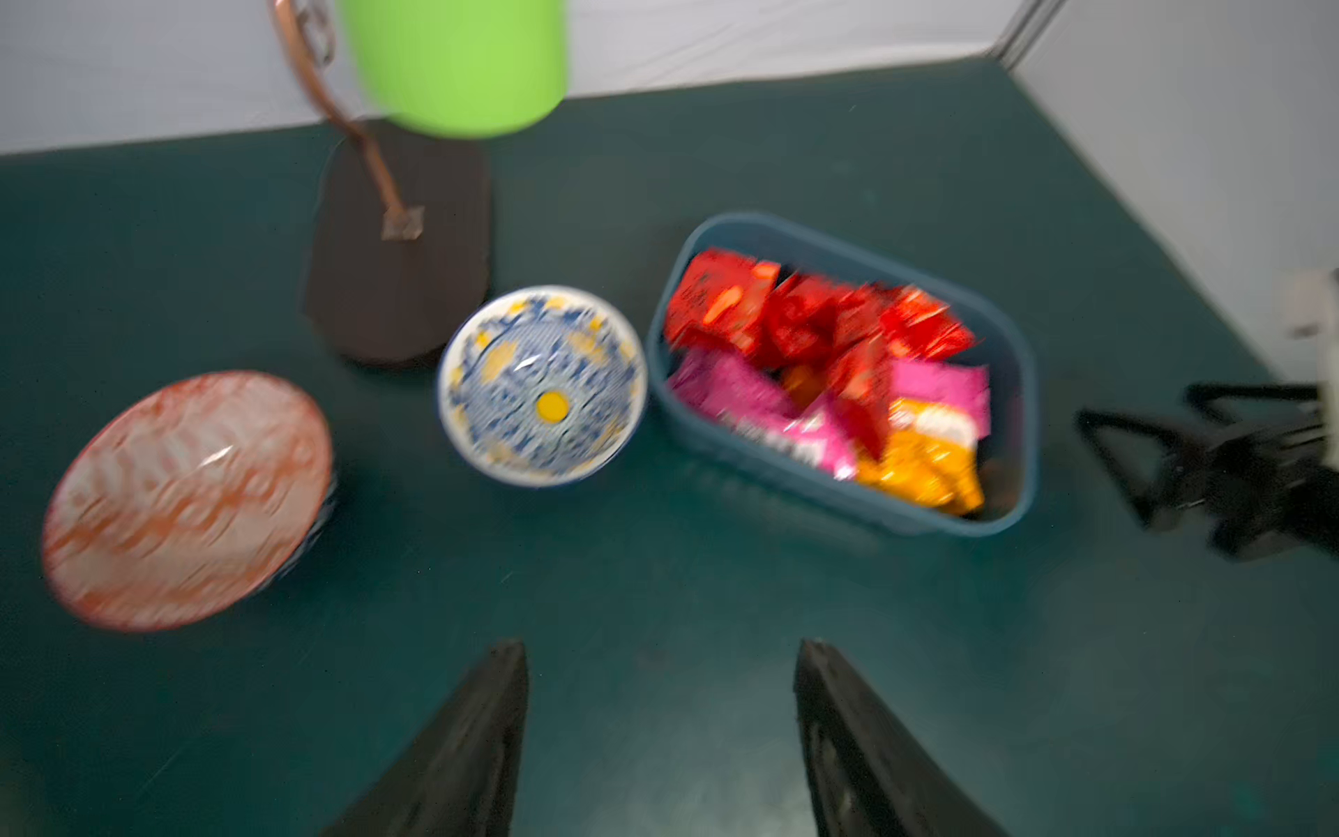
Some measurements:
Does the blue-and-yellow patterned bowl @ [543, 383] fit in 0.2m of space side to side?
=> yes
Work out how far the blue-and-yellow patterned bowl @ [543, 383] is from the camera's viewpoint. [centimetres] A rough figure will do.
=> approx. 31cm
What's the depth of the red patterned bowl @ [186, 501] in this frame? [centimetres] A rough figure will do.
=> approx. 26cm
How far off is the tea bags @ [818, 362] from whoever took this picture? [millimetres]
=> approx. 325mm
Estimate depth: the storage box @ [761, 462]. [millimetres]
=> approx. 285mm
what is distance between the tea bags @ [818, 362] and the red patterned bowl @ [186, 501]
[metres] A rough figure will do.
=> approx. 0.38m
